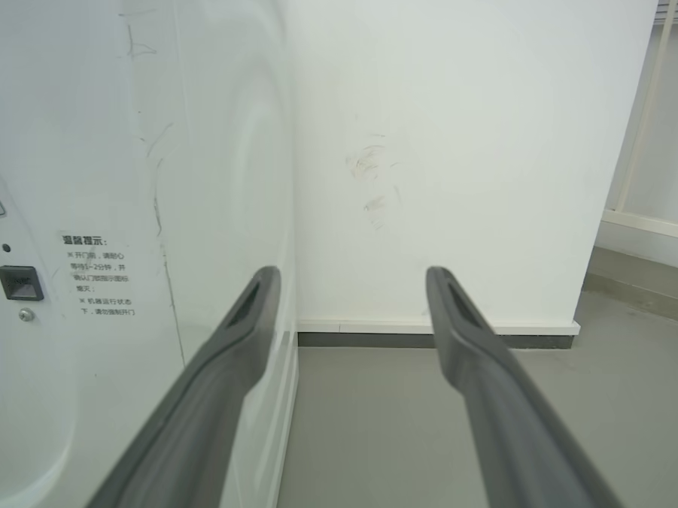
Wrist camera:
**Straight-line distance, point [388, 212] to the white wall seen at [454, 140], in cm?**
The distance is about 20.3 centimeters.

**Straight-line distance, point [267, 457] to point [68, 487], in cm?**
The distance is about 26.3 centimeters.

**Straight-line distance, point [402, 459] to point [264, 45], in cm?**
The distance is about 67.8 centimeters.

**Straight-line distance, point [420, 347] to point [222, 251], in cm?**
The distance is about 75.2 centimeters.

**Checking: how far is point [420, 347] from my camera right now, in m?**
0.937 meters, roughly.

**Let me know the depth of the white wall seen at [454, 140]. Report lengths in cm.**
Looks like 77.0 centimeters.

